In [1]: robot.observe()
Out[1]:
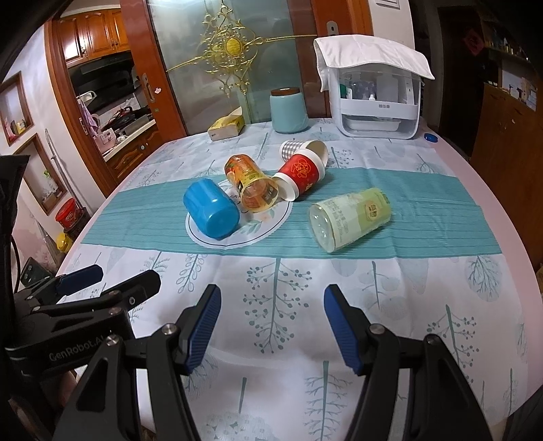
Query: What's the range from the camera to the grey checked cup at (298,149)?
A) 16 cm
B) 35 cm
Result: B
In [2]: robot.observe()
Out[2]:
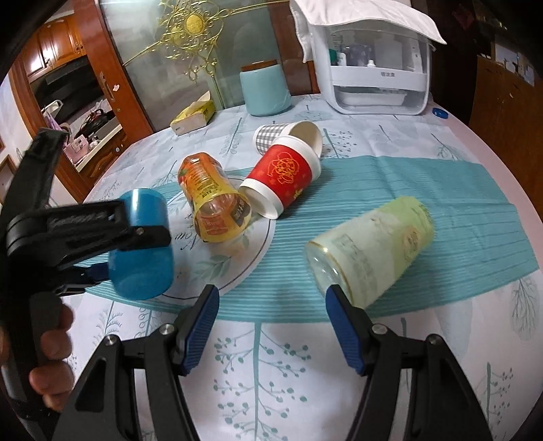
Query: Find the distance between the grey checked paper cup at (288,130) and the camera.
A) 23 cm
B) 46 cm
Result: A
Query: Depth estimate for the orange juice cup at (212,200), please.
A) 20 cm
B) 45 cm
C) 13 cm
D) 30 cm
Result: A
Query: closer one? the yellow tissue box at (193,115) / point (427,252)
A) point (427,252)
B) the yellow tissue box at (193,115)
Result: A
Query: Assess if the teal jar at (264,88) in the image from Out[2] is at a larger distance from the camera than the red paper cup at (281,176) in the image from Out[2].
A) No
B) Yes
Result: B
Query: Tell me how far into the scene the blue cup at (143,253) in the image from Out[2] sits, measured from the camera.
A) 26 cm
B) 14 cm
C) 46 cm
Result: B
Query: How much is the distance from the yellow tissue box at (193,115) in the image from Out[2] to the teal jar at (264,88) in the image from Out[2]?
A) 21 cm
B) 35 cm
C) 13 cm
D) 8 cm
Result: A
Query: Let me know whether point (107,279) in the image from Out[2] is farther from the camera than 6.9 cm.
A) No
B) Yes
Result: B
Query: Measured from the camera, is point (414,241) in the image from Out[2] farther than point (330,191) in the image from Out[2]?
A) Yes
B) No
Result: B
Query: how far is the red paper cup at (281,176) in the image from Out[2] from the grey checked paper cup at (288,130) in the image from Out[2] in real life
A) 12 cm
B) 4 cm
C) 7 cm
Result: C
